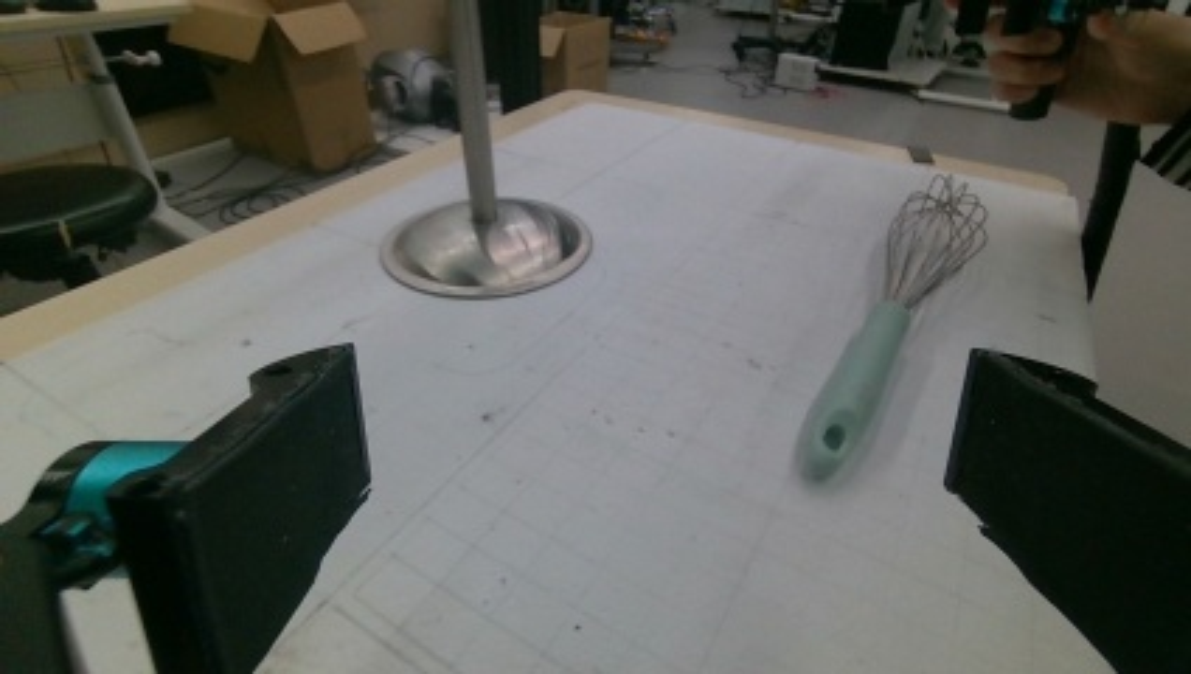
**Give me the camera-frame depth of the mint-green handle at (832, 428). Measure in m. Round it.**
Roughly 0.27 metres.

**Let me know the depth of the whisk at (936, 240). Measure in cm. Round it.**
Roughly 46 centimetres.

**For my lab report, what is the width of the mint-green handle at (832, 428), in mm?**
Roughly 24 millimetres.

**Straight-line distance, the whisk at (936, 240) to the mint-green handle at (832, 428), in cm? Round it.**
Roughly 27 centimetres.

